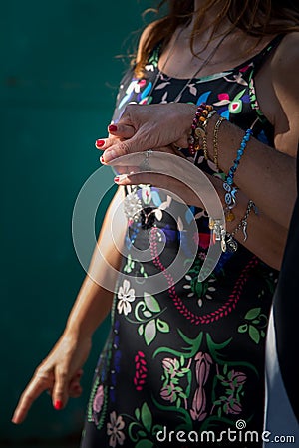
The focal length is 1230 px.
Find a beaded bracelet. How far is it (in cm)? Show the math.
Position in the image: (230, 177)
Endpoints: (226, 219), (247, 129)
Size in pixels = √((247 − 226)² + (219 − 129)²) = 92 px
Actual size ≈ 8.5 cm
Depth = focal length × actual size ÷ size in pixels = 1230 × 8.5 ÷ 92 = 113.6 cm
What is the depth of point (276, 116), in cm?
122.3
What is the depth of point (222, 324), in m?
1.249
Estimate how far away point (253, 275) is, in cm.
125.2
